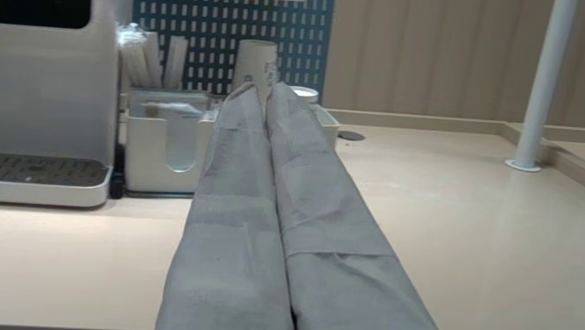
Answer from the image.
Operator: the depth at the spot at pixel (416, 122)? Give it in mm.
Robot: Roughly 1203 millimetres.
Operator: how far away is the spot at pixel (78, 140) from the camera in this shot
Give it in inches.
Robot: It's 28.6 inches away.
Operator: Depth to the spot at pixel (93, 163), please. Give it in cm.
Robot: About 72.7 centimetres from the camera.
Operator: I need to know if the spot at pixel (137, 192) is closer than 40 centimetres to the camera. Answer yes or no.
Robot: No
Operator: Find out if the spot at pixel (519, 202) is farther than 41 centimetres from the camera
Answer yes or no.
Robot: Yes
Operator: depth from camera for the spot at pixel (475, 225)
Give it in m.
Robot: The camera is 0.788 metres from the spot at pixel (475, 225).
